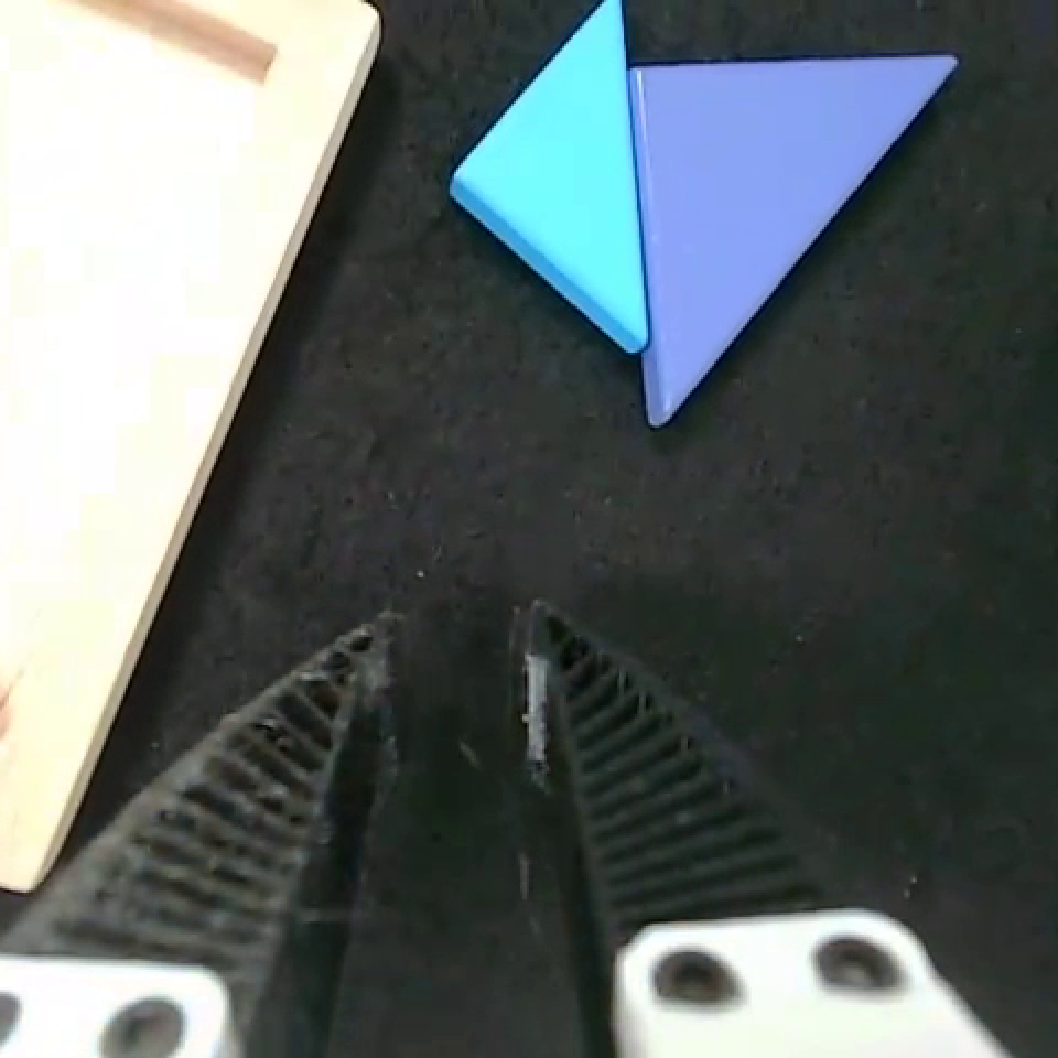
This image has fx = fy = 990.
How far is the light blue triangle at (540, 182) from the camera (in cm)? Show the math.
Actual size ≈ 2.6 cm
Opposite edges: (450, 190), (634, 175)
Apparent size = √((634 - 450)² + (190 - 175)²) = 185 px
Distance = focal length × actual size / apparent size = 990 × 2.6 / 185 = 13.9 cm
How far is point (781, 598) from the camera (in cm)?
15.0
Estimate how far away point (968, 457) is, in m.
0.154
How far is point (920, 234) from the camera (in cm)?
15.3
